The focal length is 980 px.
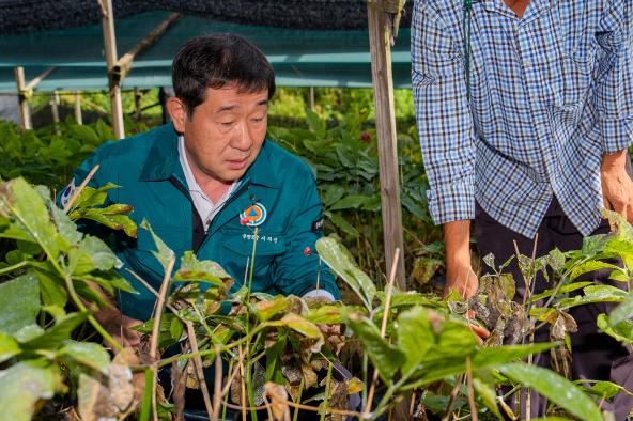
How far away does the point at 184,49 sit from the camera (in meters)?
2.06

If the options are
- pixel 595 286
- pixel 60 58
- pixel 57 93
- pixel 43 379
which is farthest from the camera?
pixel 57 93

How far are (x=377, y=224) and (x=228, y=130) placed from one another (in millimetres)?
1537

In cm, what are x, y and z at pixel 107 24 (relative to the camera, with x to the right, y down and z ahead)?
(-97, -87, 456)

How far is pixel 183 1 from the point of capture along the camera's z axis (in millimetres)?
4937

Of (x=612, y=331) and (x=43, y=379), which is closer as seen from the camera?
(x=43, y=379)

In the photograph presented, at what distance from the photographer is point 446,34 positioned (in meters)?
1.96

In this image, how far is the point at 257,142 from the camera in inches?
79.6

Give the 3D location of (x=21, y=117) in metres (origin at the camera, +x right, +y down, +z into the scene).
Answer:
(-2.43, -0.78, 8.16)

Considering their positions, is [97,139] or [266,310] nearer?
[266,310]

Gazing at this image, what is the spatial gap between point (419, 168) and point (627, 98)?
1.44m

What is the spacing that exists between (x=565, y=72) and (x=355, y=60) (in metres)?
3.85

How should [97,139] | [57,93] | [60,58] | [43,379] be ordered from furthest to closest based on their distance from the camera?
1. [57,93]
2. [60,58]
3. [97,139]
4. [43,379]

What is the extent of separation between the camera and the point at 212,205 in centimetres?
217

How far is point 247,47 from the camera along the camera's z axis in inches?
79.8

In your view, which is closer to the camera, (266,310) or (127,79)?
(266,310)

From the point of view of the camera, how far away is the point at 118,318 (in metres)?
1.59

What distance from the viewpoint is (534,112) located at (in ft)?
6.72

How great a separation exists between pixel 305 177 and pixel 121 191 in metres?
0.40

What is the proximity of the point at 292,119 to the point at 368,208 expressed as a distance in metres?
8.93

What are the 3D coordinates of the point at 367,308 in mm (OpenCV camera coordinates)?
(48, 92, 927)

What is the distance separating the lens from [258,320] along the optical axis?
1.02 meters

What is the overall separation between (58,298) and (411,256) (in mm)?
2449
